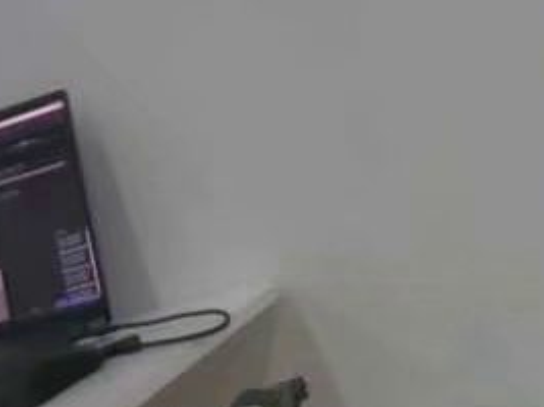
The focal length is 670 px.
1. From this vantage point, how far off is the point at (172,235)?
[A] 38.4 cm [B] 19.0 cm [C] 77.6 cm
C
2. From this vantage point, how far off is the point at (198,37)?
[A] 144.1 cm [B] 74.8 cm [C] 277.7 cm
B
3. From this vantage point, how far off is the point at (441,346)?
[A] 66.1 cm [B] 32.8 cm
A
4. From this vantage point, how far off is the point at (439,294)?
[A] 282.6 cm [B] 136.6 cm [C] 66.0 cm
C
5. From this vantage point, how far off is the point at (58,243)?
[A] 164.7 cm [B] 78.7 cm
B
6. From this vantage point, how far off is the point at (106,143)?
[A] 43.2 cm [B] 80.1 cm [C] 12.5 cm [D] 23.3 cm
B
